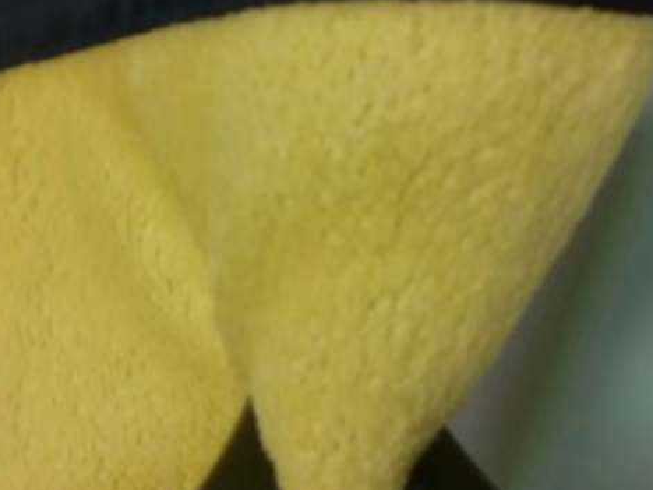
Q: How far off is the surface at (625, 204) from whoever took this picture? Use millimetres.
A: about 202 mm
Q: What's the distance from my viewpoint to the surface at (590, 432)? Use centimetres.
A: about 20.1 cm
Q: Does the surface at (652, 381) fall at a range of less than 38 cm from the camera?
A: yes
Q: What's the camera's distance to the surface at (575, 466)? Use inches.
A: about 8.0 in
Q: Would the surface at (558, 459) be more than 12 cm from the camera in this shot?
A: yes
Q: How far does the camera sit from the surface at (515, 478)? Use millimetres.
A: about 215 mm
